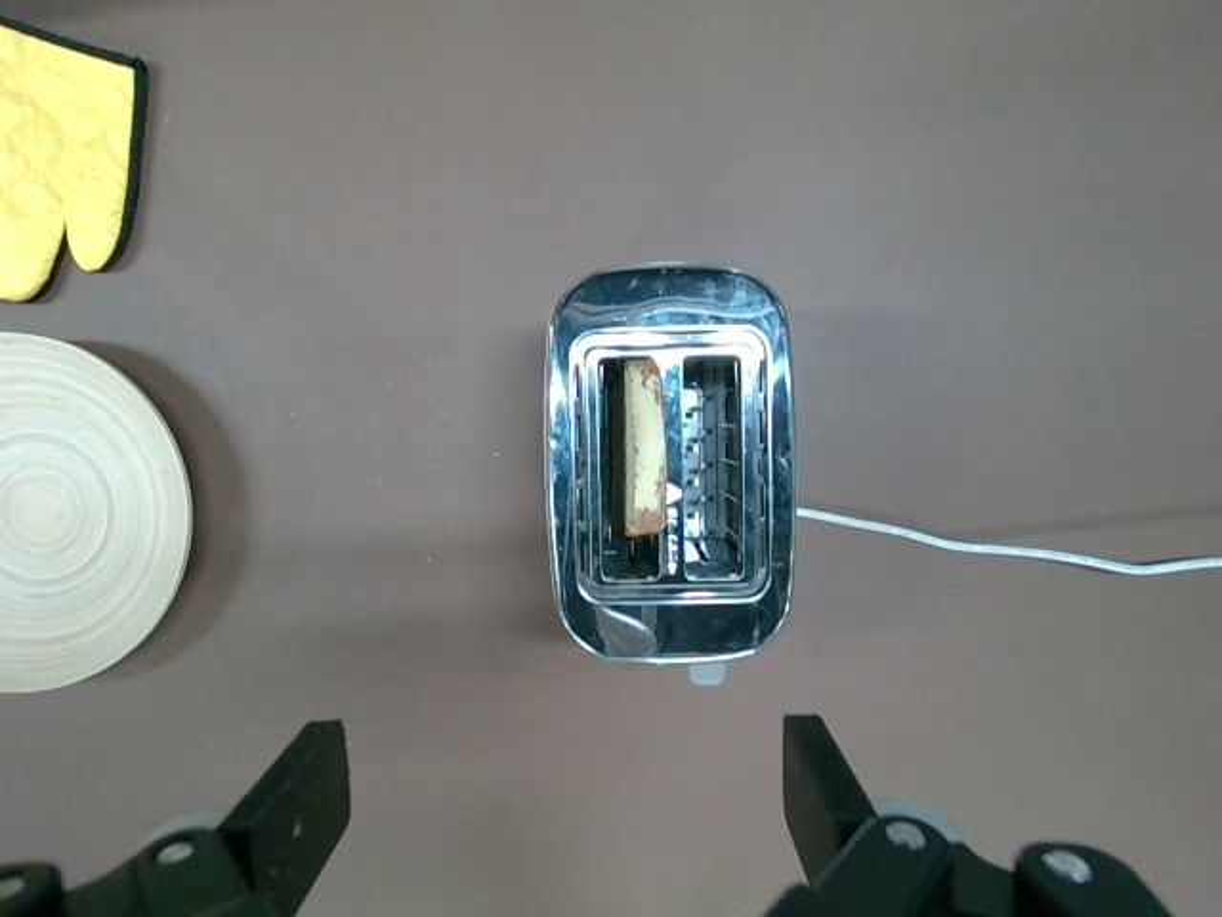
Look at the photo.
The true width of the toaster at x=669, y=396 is 153 millimetres.
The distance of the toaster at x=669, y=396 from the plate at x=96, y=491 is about 513 millimetres.
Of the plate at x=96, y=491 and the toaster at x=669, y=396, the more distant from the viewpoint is the plate.
